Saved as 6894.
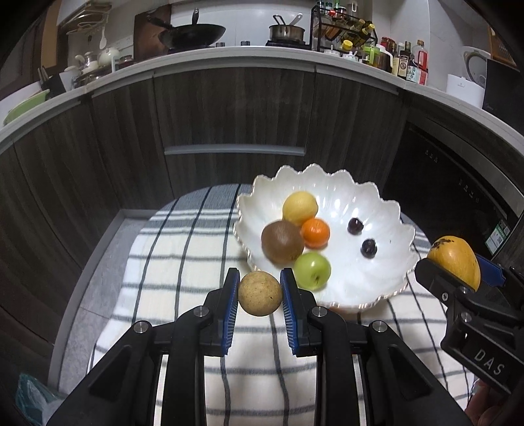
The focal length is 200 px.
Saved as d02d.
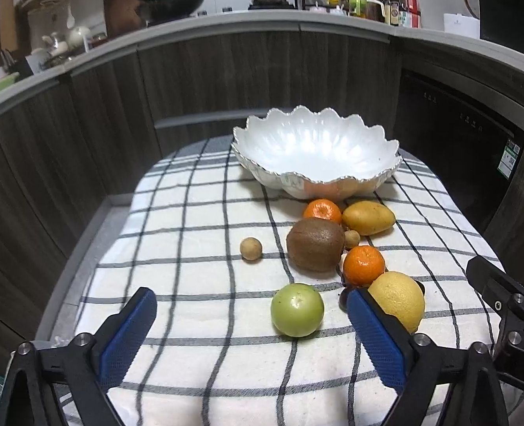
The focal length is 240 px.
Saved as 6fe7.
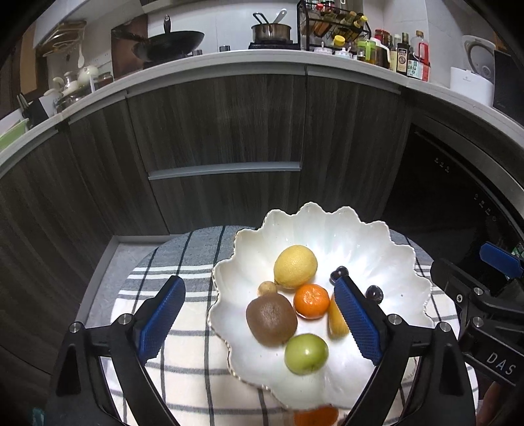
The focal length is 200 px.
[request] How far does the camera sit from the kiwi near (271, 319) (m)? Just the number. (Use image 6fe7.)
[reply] 0.196
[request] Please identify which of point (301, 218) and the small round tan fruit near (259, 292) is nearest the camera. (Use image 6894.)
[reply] small round tan fruit near (259, 292)
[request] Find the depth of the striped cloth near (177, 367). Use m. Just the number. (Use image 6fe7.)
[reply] 0.192
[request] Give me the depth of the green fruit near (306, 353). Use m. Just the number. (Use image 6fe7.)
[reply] 0.169
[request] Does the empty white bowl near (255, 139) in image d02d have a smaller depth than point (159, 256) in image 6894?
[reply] no
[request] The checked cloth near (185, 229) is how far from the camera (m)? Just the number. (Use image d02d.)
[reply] 0.314
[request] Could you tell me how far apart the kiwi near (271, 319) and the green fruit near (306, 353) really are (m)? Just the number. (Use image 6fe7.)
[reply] 0.054
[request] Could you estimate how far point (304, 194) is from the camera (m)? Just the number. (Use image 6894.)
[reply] 0.319
